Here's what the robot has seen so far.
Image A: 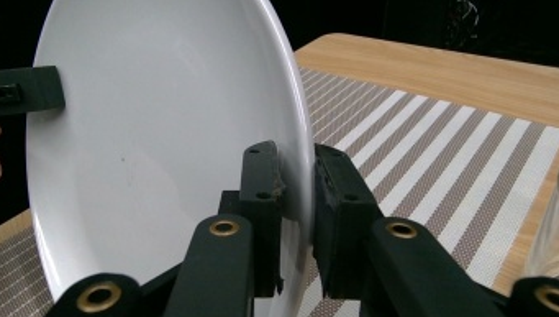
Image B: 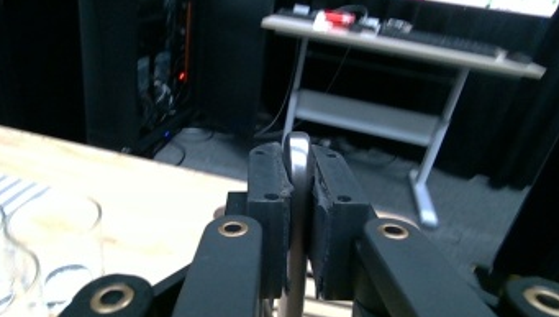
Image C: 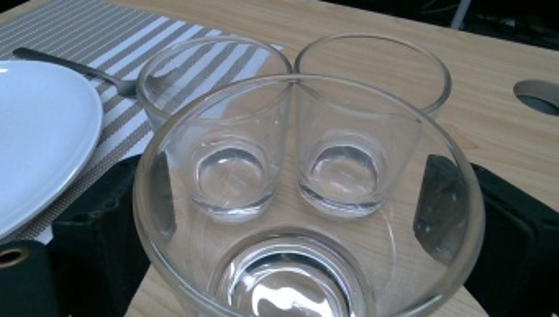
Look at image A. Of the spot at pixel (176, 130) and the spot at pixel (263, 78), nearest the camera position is the spot at pixel (263, 78).
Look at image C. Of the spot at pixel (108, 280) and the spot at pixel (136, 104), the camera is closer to the spot at pixel (108, 280).
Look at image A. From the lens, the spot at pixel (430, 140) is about 31.5 cm away.
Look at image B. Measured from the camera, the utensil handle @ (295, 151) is 9.9 cm away.
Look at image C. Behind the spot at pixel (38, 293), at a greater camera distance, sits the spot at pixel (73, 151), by 17.4 cm.
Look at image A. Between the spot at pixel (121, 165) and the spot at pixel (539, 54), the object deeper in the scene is the spot at pixel (539, 54).
